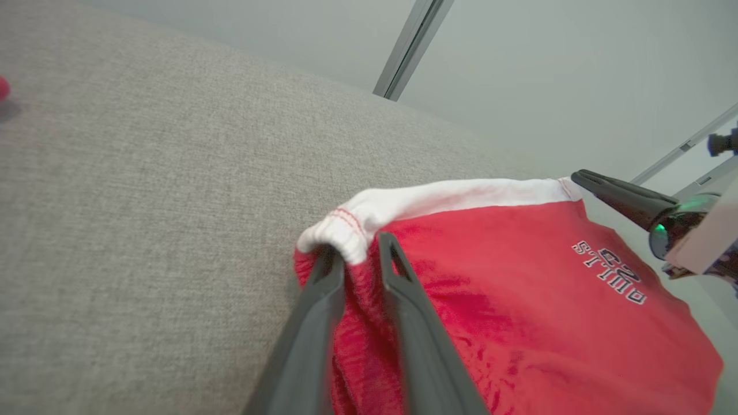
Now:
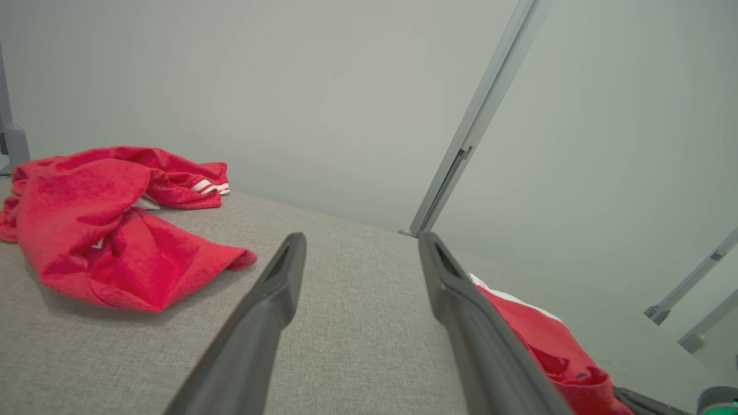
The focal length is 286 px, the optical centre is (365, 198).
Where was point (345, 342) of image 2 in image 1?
[221, 268]
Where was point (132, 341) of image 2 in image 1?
out of view
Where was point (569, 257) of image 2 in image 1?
[543, 139]
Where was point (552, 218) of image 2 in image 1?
[538, 91]
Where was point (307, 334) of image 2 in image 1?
[119, 258]
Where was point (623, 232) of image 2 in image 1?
[605, 114]
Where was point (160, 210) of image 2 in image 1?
out of view
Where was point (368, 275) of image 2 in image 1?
[294, 138]
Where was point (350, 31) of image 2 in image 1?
out of view
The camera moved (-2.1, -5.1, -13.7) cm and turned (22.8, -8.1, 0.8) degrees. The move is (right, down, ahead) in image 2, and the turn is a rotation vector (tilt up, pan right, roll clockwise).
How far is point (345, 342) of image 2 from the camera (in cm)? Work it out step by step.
Match in image 1: (221, 268)
Lens distortion: small
Without the rotation = (221, 268) rotated by (-22.8, 8.1, -0.8) degrees = (248, 402)
Disparity in x = 248 - 345 = -97 px
Pixels from centre = 248 - 365 = -117 px
Depth = (focal length * move right - pixels from centre * move ahead) / disparity = (286 * (-2.1) - (-117) * (-13.7)) / (-97) = (-600.6 - 1602.9) / (-97) = -2203.5 / (-97) = 22.7 cm
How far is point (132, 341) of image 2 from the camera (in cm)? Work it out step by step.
Match in image 1: out of view, so can't triangulate
Estimated depth: about 17.8 cm
